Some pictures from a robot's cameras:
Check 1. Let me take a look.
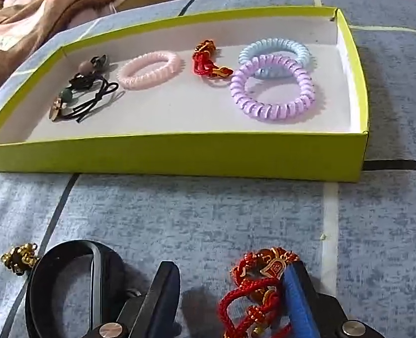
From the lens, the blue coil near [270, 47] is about 23cm away.
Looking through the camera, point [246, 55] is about 22cm away.
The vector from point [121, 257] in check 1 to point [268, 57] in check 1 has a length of 15cm.
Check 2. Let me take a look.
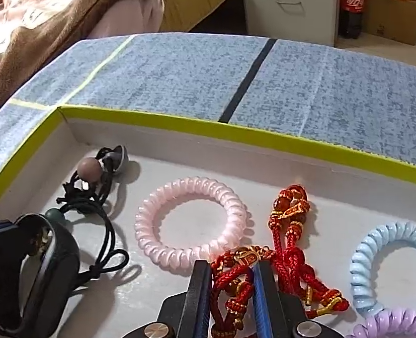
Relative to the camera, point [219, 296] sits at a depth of 12cm.
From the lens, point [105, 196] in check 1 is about 17cm away.
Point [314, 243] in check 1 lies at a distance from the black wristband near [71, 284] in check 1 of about 12cm.
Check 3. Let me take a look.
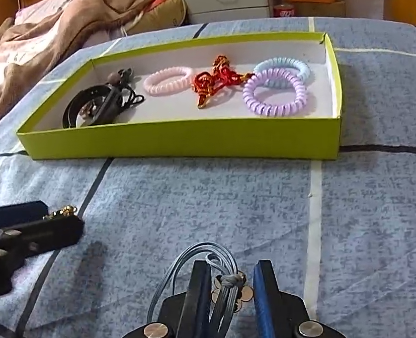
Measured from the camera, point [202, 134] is 20cm away.
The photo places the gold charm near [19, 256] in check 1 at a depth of 15cm.
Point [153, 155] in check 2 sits 18cm from the camera.
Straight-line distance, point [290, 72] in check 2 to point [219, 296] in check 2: 17cm.
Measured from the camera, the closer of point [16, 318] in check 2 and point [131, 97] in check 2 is point [16, 318] in check 2.
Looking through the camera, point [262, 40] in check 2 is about 26cm away.
